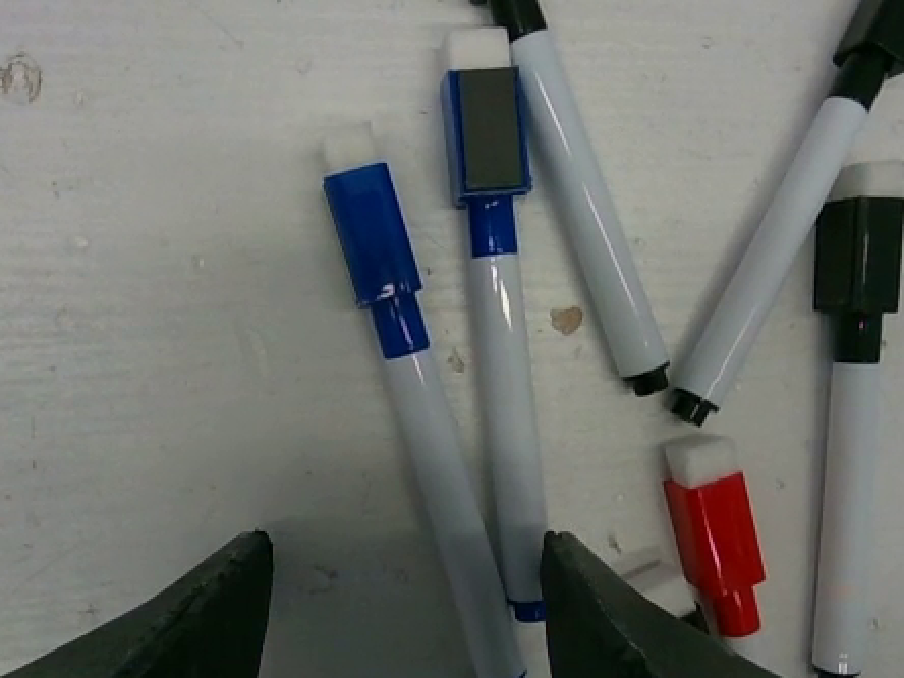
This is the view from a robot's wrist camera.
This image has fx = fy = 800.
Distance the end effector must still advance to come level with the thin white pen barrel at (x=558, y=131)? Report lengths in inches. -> 2.2 inches
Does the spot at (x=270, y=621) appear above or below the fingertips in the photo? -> below
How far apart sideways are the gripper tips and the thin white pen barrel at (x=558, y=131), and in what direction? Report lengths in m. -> right 0.027 meters
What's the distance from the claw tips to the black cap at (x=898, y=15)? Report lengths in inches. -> 5.4 inches
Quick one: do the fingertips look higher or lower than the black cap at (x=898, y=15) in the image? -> lower
